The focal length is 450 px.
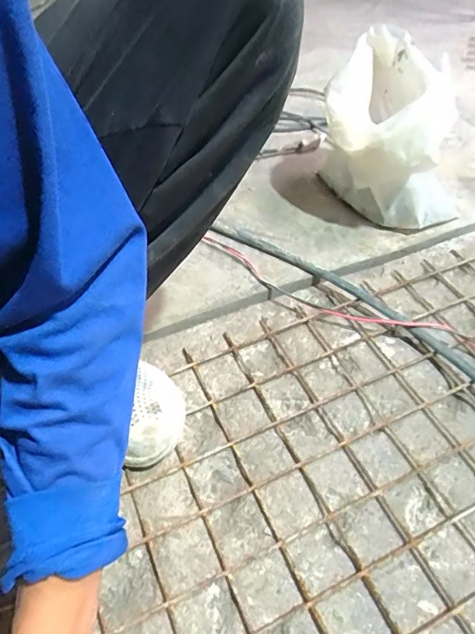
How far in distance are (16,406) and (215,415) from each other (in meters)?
0.277

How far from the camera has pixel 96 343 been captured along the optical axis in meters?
0.256

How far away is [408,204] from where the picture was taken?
674 mm

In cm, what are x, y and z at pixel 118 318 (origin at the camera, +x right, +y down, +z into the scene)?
(-7.1, 0.1, 26.7)

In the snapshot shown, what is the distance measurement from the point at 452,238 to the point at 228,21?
1.866 feet

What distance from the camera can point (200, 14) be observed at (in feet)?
0.867

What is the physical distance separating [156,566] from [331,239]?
19.77 inches

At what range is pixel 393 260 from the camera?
26.83 inches

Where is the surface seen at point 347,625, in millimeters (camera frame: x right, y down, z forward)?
(93, 260, 376)

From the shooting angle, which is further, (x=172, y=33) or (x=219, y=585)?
(x=219, y=585)

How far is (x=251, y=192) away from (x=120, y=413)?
570 millimetres

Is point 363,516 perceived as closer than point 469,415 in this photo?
Yes

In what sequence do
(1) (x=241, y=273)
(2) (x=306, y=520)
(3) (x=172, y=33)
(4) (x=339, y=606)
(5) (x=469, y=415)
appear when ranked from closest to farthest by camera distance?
(3) (x=172, y=33)
(4) (x=339, y=606)
(2) (x=306, y=520)
(5) (x=469, y=415)
(1) (x=241, y=273)

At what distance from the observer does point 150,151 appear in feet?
0.939

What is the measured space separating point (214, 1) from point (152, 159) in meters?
0.097

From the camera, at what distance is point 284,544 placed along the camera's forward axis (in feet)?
1.351

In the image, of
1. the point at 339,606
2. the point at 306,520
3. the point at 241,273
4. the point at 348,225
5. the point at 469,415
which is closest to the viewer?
the point at 339,606

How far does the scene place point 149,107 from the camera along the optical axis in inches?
10.75

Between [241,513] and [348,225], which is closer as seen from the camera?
[241,513]

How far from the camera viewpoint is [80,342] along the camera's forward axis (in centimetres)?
25.1

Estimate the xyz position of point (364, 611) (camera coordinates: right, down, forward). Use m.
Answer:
(0.109, 0.252, 0.383)

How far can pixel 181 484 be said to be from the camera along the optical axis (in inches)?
17.83

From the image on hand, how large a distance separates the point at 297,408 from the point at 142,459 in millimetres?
184
